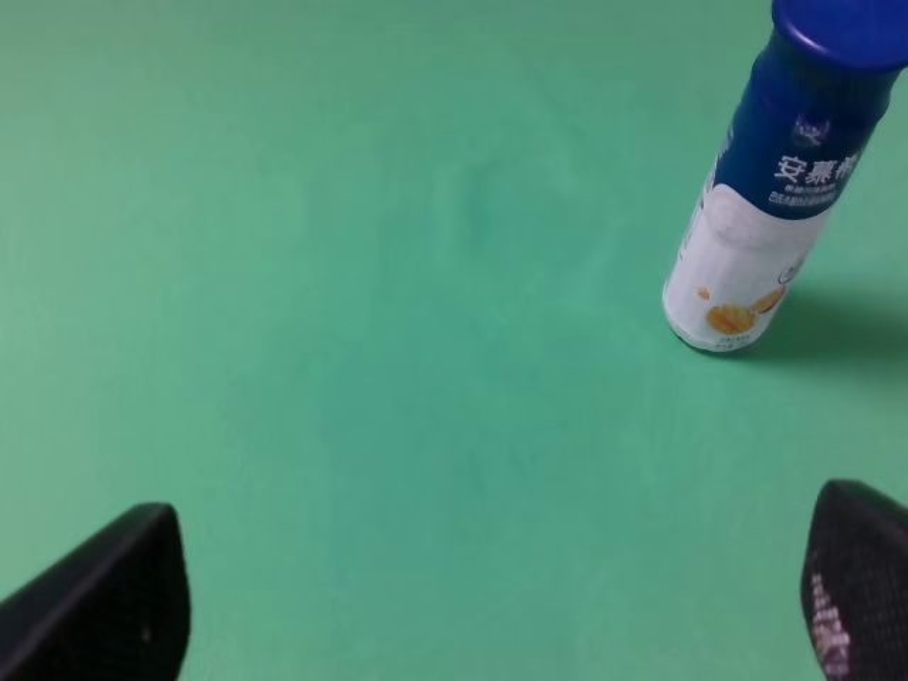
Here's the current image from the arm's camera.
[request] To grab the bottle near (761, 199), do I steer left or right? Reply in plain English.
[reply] To center on the bottle near (761, 199), the arm must translate right.
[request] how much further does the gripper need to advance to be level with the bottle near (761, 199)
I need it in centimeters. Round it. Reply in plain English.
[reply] Ignoring sideways offset, the bottle near (761, 199) is ahead of the fingertips along the gripper's axis by 19 centimeters.
